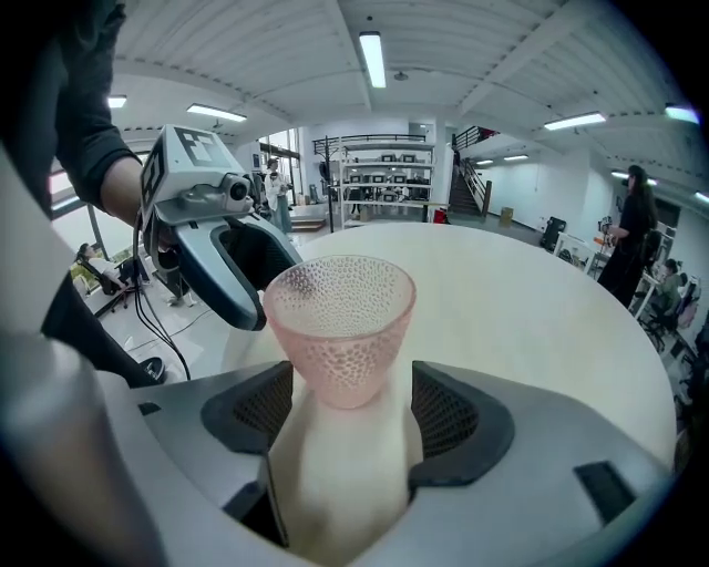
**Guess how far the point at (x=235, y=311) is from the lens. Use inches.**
3.5

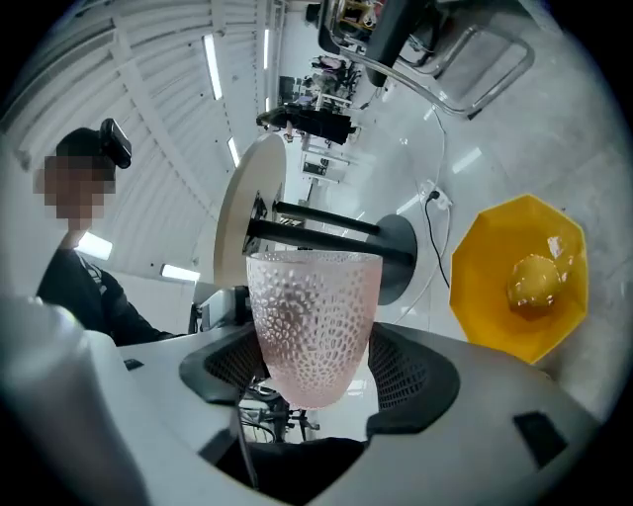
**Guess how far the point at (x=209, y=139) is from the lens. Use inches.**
98.4

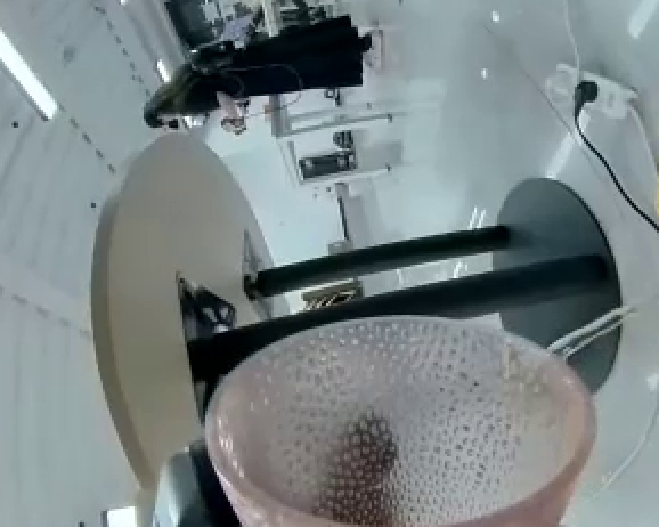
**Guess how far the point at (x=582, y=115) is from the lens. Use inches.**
20.5

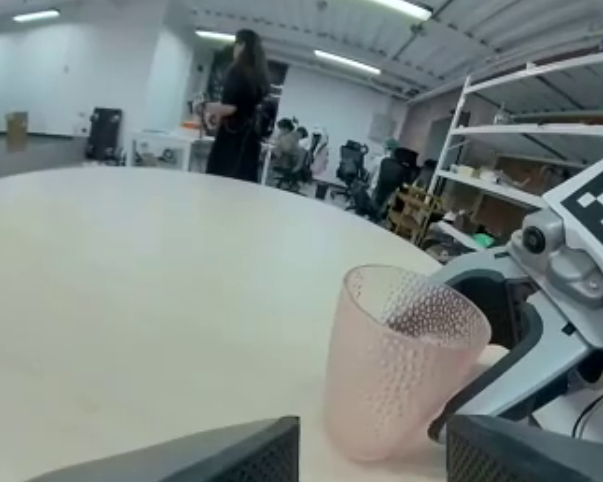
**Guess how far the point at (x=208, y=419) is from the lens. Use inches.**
6.2

